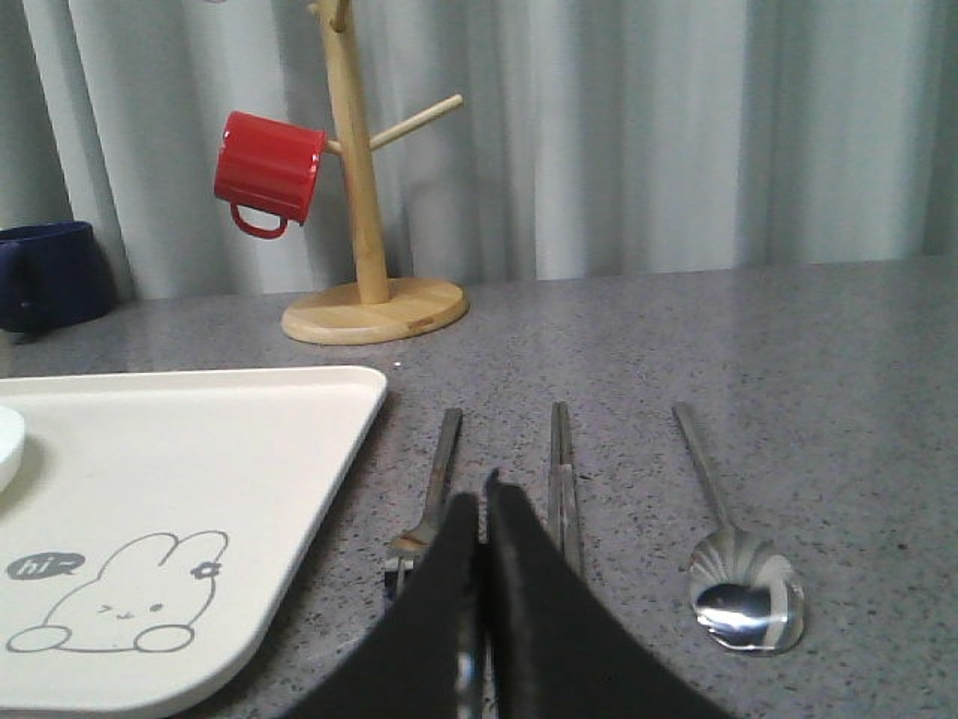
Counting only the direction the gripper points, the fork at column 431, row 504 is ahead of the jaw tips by 17.8 cm.
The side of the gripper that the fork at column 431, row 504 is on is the left.
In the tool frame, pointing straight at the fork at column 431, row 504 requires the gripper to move down.
